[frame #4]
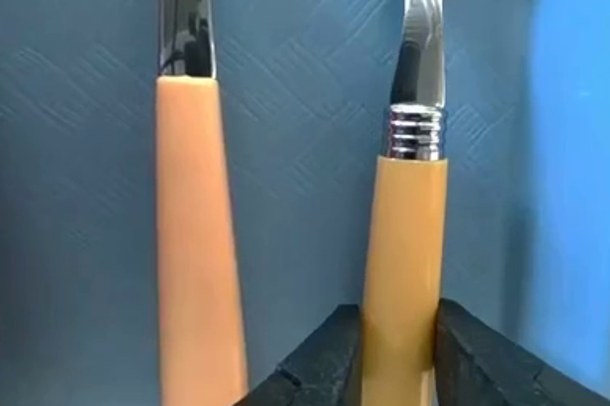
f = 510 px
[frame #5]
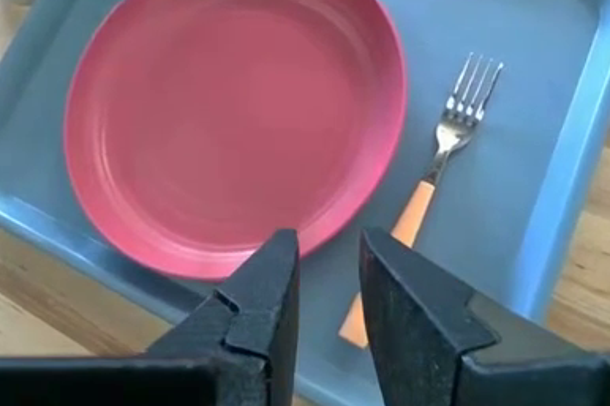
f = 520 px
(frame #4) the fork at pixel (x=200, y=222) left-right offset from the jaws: 3.9 cm left
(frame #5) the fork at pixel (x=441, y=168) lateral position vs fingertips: 9.1 cm right
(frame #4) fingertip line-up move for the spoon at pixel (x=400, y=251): 0.2 cm left; 2.0 cm up
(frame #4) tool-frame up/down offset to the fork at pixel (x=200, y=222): 2.5 cm up
